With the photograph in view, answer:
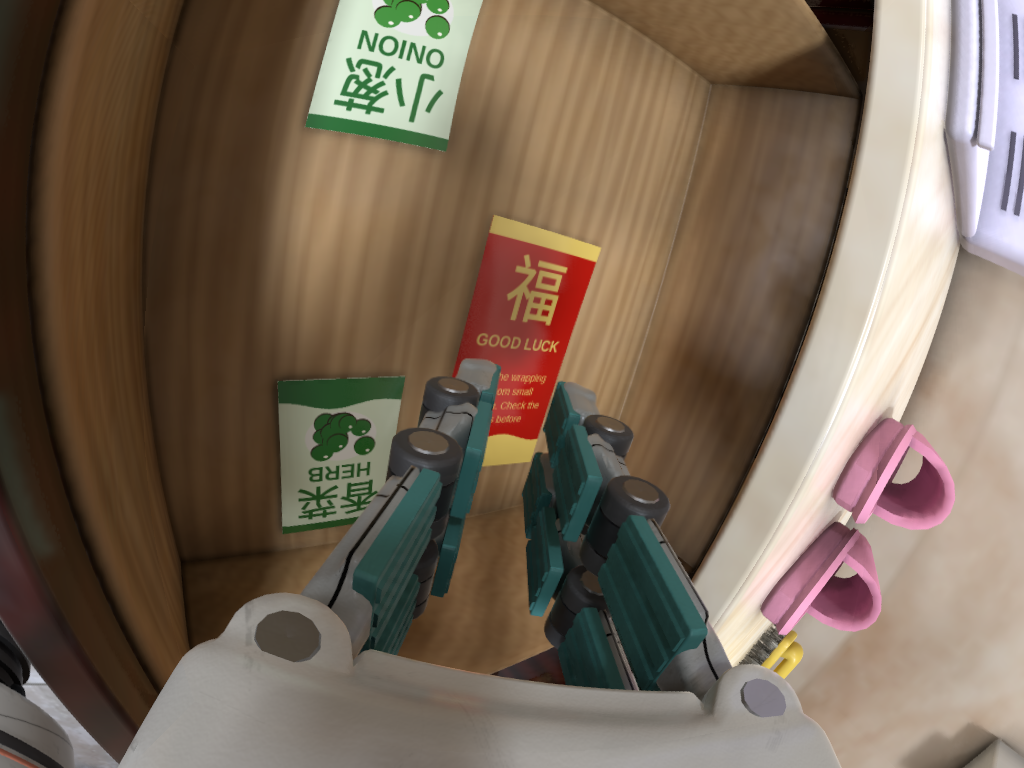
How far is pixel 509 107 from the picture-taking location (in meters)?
0.217

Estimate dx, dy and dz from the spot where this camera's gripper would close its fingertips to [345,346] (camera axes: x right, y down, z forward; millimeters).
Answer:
(-84, -43, 81)

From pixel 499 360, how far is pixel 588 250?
90mm

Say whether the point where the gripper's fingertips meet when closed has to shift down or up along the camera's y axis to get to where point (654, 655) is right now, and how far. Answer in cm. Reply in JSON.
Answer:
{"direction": "down", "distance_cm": 2.1}

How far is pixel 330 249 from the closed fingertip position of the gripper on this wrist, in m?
0.133

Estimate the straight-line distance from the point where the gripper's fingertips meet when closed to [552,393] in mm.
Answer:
183

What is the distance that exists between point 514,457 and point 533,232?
15.6 centimetres

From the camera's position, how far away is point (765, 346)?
277 millimetres

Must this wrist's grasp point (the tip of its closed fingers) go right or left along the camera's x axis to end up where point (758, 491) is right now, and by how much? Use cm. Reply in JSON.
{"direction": "right", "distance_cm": 11.4}

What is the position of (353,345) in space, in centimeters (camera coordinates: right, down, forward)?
(-8.1, -2.0, 23.0)

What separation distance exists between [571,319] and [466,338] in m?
0.077

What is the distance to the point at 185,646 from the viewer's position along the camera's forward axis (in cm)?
16.1

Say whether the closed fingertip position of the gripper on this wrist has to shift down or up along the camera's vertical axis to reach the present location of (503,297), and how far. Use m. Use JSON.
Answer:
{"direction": "up", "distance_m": 0.073}

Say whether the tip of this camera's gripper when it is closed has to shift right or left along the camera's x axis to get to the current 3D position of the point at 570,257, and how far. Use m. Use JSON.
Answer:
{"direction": "right", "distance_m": 0.036}

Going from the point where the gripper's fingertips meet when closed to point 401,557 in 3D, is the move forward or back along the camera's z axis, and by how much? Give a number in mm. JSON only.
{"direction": "back", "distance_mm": 80}

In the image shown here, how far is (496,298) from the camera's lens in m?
0.262

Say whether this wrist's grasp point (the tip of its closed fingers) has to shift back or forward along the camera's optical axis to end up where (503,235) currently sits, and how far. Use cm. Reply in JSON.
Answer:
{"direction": "forward", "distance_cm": 10.1}

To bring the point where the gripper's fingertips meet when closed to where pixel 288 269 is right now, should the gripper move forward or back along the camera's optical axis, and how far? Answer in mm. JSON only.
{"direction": "forward", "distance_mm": 48}

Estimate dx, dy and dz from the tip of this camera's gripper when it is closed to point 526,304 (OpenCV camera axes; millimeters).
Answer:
(9, -71, 129)

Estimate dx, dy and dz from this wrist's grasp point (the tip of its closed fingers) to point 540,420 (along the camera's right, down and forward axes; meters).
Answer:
(0.020, 0.001, 0.181)
